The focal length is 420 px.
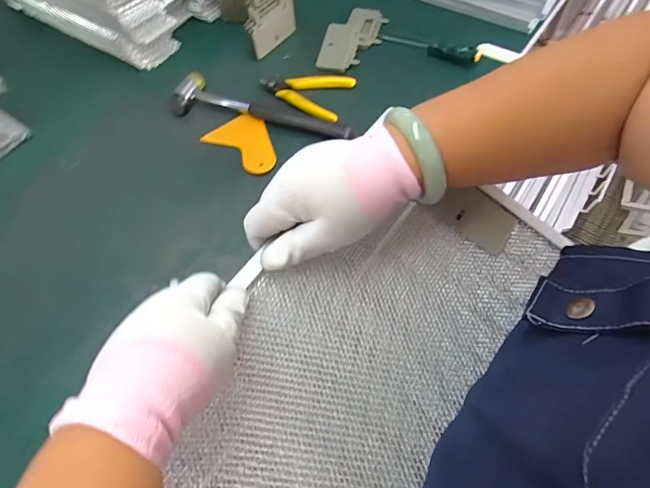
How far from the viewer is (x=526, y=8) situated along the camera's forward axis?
59.2 centimetres

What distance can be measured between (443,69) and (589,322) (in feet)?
1.562

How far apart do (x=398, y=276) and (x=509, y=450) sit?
192 mm

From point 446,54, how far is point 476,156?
0.336m

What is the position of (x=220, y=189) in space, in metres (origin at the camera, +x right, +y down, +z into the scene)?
(-0.146, -0.076, 0.587)

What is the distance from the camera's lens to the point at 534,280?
0.346 metres

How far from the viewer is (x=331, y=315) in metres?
0.361

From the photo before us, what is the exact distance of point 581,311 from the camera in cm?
22.0

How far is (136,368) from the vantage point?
8.14 inches

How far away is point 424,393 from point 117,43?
0.591 m

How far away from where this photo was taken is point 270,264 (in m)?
0.303

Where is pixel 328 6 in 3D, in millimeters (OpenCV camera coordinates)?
(6, -420, 742)

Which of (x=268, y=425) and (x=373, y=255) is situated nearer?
(x=268, y=425)

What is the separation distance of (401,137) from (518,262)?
0.157 m

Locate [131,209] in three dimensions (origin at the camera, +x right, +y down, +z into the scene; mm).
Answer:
(-262, -46, 570)

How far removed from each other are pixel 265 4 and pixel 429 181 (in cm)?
43.9

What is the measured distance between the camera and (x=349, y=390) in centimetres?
34.8

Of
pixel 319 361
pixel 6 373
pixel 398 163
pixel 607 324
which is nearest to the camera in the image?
pixel 607 324

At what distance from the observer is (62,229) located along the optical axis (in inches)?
21.42

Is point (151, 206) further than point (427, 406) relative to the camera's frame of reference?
Yes

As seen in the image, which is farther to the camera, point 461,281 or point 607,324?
point 461,281

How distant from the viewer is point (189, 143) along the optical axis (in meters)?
0.562

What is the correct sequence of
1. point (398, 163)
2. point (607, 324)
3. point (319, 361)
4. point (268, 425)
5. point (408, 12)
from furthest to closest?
point (408, 12)
point (319, 361)
point (268, 425)
point (398, 163)
point (607, 324)
